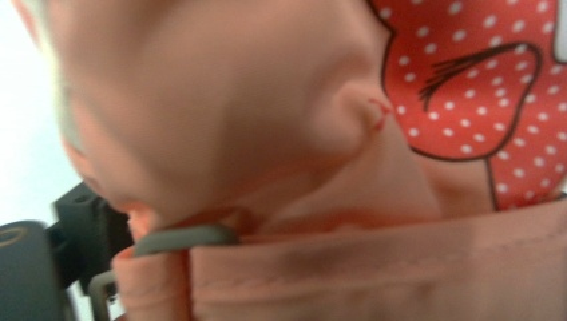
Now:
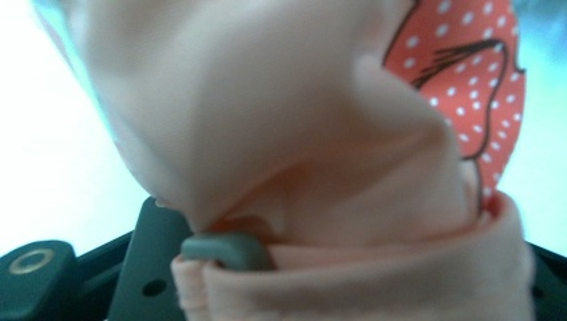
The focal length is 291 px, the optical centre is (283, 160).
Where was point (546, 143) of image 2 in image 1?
out of view
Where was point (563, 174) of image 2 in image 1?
out of view
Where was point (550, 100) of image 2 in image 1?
out of view
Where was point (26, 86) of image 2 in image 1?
out of view
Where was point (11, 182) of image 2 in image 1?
out of view
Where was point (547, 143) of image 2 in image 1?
out of view
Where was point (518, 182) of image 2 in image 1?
out of view
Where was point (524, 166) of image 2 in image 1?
out of view
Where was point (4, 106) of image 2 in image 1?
out of view
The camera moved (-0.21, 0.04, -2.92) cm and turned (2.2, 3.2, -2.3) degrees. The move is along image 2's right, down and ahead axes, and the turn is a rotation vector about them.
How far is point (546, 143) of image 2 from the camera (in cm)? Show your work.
Same point in image 1: out of view, so can't triangulate
Estimated depth ≈ 15.9 cm
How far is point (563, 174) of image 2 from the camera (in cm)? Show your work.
Same point in image 1: out of view, so can't triangulate
Estimated depth ≈ 15.7 cm
